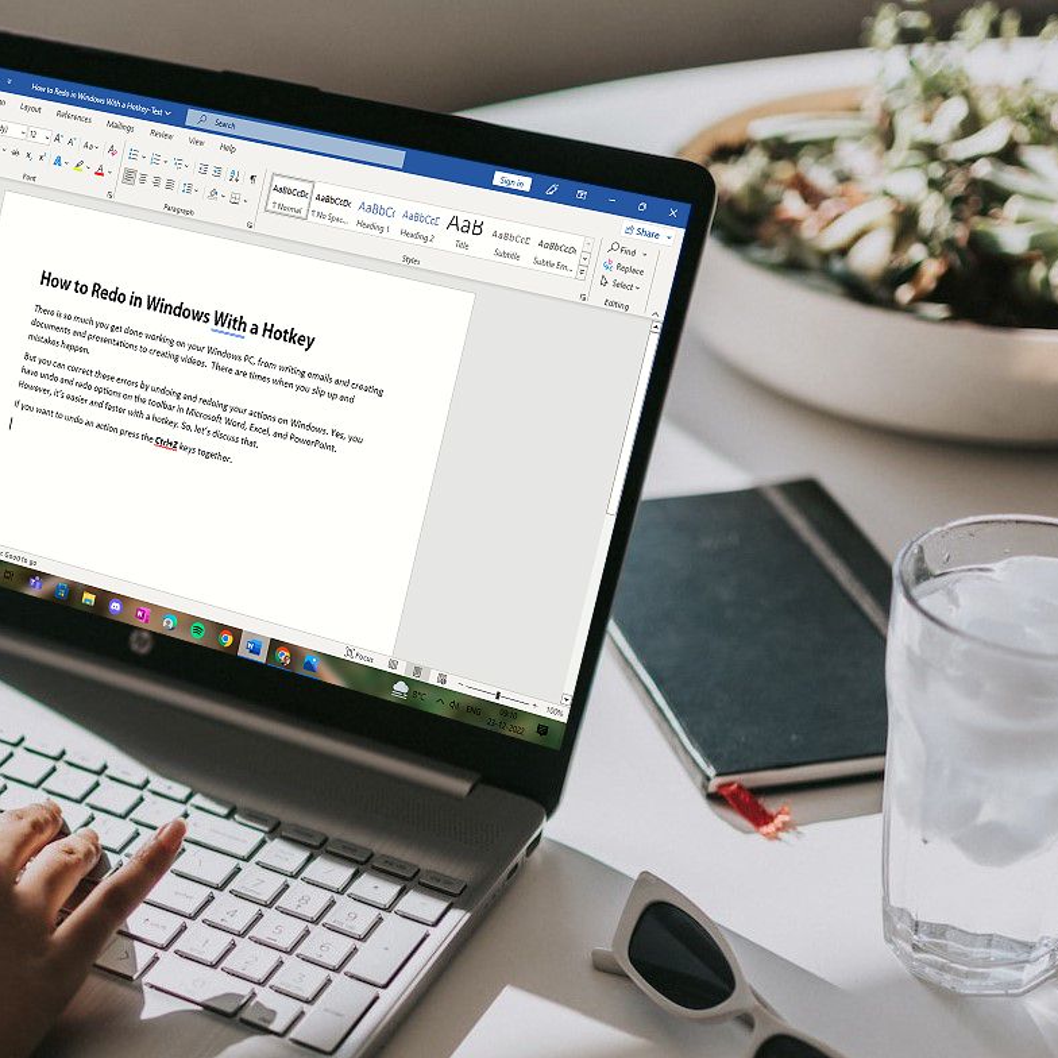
What's the black notebook's width? 121 mm.
Is the glass of water at (x=1012, y=737) nearer to the camera than the white ceramic bowl planter, or the other way round? The glass of water.
Give me the depth of the black notebook. 913 mm.
